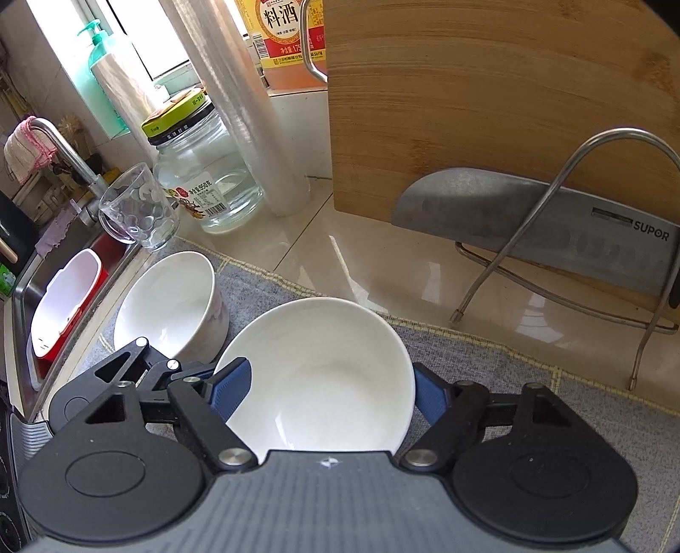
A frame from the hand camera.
The image puts the surface at (x=477, y=79) at a depth of 116mm.
In camera coordinates, the surface at (x=328, y=214) has a depth of 306mm.
Between the surface at (x=291, y=389) and the surface at (x=379, y=278), the more distant from the lens is the surface at (x=379, y=278).
Of the surface at (x=588, y=297) and the surface at (x=456, y=406), the one farther from the camera is the surface at (x=588, y=297).
The segment joining the surface at (x=309, y=180) and the surface at (x=477, y=79) has a length of 256mm.
